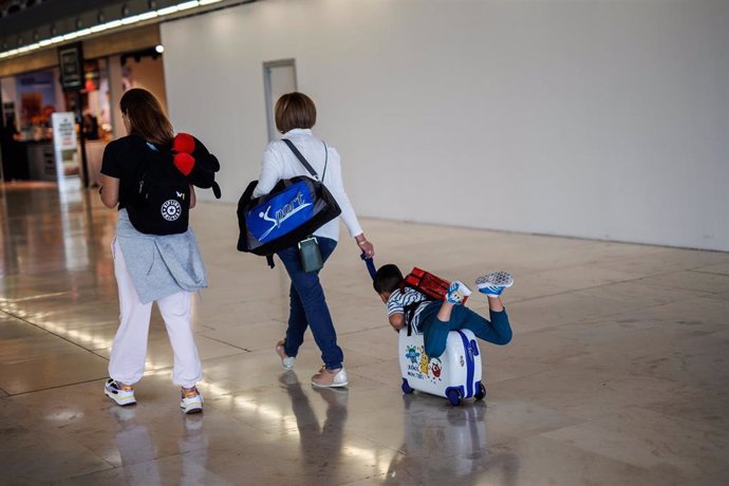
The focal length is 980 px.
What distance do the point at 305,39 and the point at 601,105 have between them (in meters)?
5.94

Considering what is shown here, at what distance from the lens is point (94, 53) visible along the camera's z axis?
72.9 feet

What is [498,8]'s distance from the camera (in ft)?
35.9

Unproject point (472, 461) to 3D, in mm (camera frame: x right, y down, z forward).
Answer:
(432, 870, 3896)

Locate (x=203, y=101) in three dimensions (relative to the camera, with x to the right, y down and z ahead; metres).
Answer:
(-2.92, -2.55, 17.69)

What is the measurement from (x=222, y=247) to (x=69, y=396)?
6.19 m

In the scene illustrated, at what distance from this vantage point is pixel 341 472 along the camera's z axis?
3.88 m

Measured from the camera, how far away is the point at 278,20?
15.1m

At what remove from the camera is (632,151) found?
31.5 feet

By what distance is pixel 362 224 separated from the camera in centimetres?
1291

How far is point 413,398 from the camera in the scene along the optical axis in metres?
4.84

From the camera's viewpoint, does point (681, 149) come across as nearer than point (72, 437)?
No

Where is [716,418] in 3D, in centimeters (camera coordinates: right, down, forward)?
(153, 76, 424)

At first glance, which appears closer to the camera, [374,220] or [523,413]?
[523,413]

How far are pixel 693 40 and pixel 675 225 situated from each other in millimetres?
1728

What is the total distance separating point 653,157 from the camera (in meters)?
9.41

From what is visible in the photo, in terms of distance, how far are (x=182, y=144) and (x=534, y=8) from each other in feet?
22.0

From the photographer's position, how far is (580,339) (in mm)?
5875

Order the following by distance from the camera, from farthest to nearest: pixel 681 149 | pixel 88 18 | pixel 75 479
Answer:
pixel 88 18
pixel 681 149
pixel 75 479

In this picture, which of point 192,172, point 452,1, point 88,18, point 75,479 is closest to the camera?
point 75,479

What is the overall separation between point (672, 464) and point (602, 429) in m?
0.48

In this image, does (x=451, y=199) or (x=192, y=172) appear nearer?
(x=192, y=172)

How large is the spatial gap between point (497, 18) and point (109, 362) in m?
6.93
